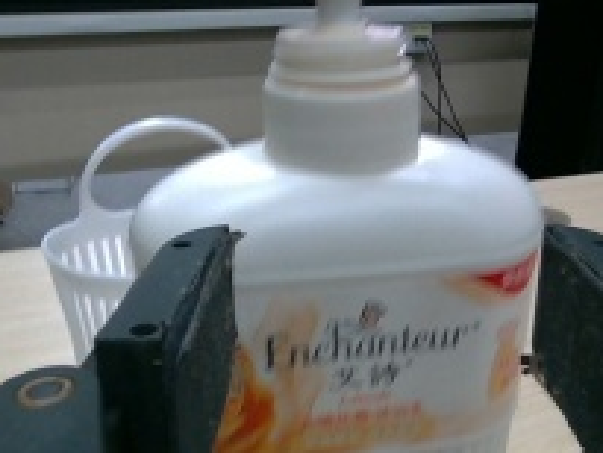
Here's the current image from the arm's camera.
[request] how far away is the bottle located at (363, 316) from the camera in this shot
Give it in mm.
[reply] About 131 millimetres
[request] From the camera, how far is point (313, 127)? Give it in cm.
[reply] About 13.4 centimetres
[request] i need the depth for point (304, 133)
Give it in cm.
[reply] About 13.6 centimetres
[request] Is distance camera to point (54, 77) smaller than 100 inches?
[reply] Yes
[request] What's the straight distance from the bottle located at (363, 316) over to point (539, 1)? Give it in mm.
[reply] About 1355 millimetres
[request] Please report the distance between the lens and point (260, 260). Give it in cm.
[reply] About 11.0 centimetres
